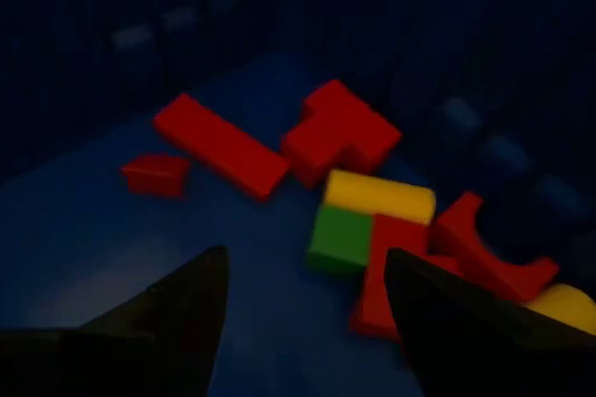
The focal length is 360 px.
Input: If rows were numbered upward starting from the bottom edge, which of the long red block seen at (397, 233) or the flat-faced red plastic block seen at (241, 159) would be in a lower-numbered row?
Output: the long red block
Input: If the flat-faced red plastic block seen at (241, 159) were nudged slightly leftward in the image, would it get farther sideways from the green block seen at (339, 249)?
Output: yes
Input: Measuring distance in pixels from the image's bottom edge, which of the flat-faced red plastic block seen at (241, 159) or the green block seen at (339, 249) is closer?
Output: the green block
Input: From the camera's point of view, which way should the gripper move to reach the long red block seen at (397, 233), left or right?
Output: right
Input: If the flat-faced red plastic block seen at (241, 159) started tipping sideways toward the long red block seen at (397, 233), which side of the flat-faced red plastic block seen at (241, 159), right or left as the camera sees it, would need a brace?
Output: right
